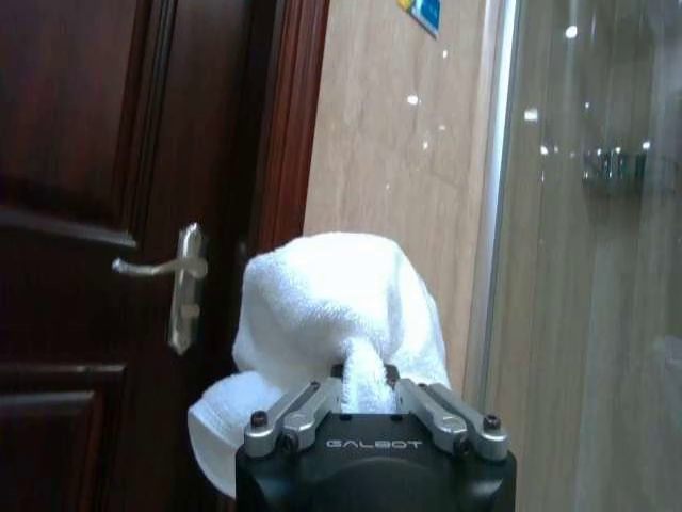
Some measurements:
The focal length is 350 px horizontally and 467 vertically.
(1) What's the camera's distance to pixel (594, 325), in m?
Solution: 0.663 m
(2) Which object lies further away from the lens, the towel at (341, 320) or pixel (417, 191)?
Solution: pixel (417, 191)
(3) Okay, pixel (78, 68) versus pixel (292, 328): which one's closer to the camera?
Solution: pixel (292, 328)
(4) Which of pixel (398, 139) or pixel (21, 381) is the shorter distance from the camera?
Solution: pixel (21, 381)
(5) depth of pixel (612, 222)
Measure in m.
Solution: 0.661 m
